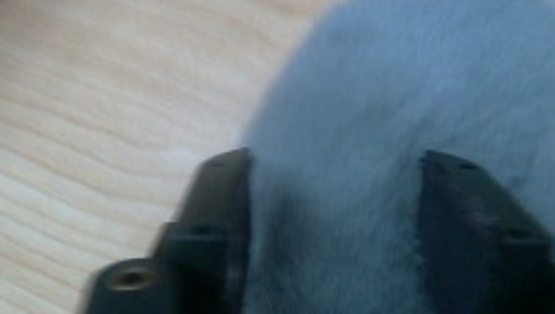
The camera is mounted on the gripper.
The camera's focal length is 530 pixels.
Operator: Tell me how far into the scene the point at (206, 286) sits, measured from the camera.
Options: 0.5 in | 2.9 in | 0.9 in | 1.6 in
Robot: 2.9 in
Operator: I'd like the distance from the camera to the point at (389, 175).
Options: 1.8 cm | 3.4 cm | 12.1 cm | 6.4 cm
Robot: 12.1 cm
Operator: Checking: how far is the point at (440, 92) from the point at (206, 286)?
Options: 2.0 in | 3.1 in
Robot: 3.1 in
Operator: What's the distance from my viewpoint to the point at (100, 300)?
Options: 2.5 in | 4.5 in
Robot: 2.5 in
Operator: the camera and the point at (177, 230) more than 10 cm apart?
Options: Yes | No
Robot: No
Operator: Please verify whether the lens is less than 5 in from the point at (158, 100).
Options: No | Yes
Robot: No
